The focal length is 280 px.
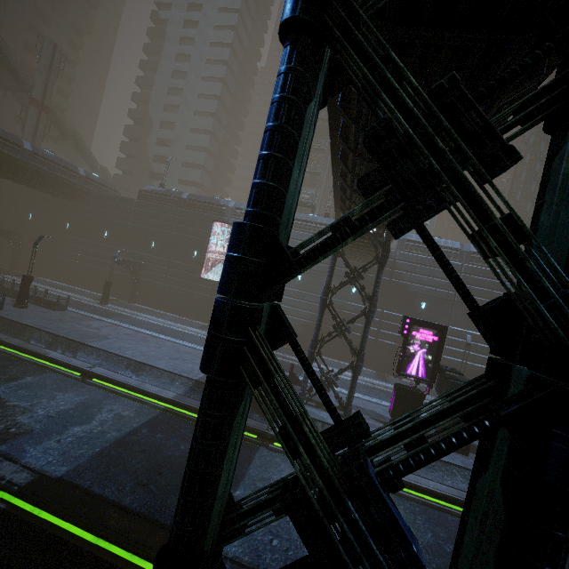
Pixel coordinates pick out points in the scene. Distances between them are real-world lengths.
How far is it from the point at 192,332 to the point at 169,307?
27.6 ft

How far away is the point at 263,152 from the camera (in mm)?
2426

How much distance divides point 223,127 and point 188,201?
2803 cm

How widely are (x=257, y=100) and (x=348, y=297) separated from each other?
7207 cm

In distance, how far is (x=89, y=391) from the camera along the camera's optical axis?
1402 cm

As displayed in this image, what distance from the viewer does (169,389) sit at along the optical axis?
15.4m

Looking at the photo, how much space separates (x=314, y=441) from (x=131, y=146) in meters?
61.5

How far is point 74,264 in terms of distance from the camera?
35.1m

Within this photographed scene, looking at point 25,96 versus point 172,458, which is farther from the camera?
point 25,96

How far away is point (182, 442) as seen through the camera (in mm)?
11812

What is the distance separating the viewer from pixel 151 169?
49906mm

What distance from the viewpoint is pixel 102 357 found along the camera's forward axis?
16703mm

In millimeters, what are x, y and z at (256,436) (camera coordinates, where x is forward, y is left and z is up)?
(13102, 1290, -6981)

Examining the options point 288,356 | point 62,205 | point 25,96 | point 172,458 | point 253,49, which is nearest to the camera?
point 172,458

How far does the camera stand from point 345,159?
365 inches

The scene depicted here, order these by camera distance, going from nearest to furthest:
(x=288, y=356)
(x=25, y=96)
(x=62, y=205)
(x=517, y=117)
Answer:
(x=517, y=117)
(x=288, y=356)
(x=62, y=205)
(x=25, y=96)

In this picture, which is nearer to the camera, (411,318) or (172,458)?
(172,458)

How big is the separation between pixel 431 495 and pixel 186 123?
56784 millimetres

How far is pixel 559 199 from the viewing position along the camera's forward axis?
2453 millimetres

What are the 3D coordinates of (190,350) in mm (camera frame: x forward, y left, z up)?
(20609, 6795, -4798)

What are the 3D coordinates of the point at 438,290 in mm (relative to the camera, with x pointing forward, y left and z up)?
(26953, -14614, -547)

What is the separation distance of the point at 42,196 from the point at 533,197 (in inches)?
2687

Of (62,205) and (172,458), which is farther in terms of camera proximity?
(62,205)
